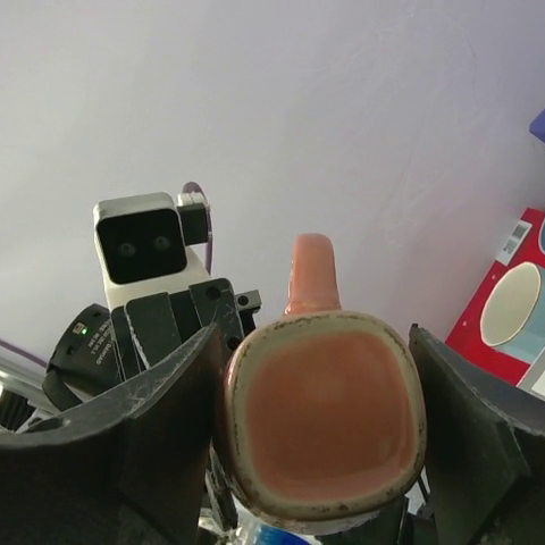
The pink speckled mug at x=321, y=442 has a width of five centimetres.
From the viewpoint of this photo, the pink speckled mug at x=321, y=442 is ten centimetres away.
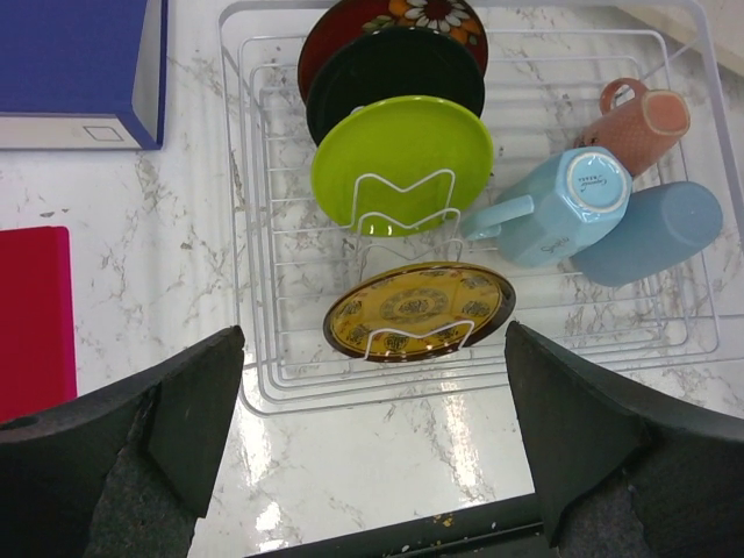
The light-blue mug at x=570, y=202 has a width of seven centimetres.
From the viewpoint of this photo, the light-blue mug at x=570, y=202 is thirty-two centimetres away.
